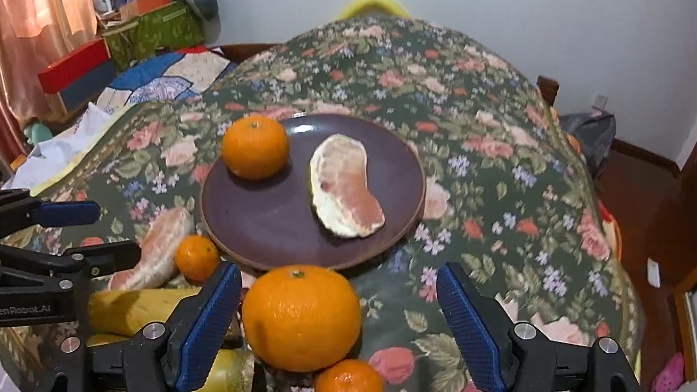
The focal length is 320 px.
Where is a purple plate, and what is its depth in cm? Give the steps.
Position in the image: (270, 227)
Edges: (201, 192), (424, 191)
Apparent size = √((424 − 201)² + (192 − 191)²) = 223 px
True size ≈ 19.1 cm
Distance from the camera = focal length × true size / apparent size = 320 × 19.1 / 223 = 27.4 cm
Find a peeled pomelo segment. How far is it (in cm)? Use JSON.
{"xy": [155, 248], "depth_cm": 20.7}
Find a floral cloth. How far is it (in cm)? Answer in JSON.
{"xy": [474, 167], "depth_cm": 29.3}
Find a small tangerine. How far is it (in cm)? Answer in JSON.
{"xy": [197, 256], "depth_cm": 20.3}
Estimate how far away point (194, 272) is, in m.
0.203
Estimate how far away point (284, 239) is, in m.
0.239
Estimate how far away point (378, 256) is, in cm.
22.3
